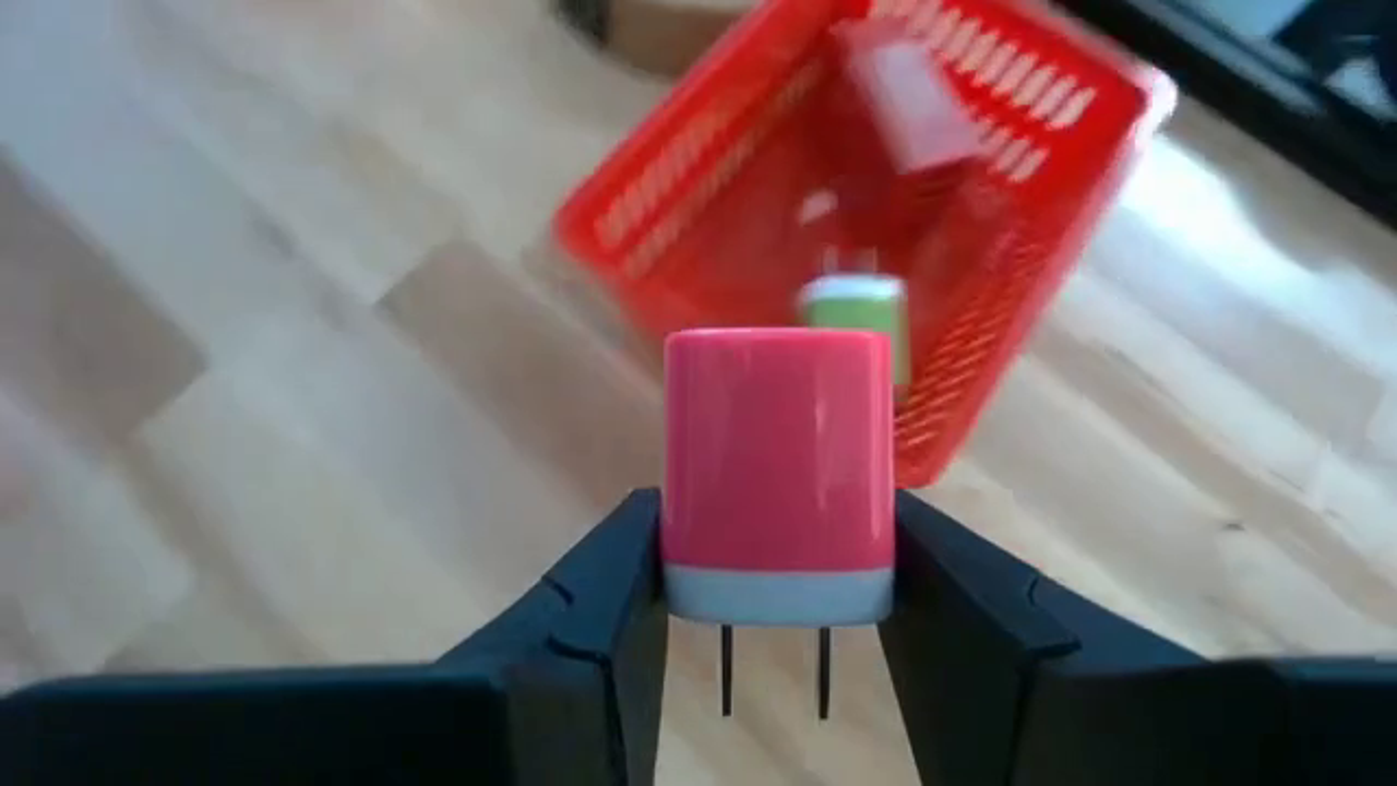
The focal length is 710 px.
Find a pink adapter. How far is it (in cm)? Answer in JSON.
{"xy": [778, 391], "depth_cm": 8.1}
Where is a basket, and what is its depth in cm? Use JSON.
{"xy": [677, 221], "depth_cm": 22.6}
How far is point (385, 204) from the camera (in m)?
0.24
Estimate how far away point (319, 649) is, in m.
0.19
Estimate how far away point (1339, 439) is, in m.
0.24
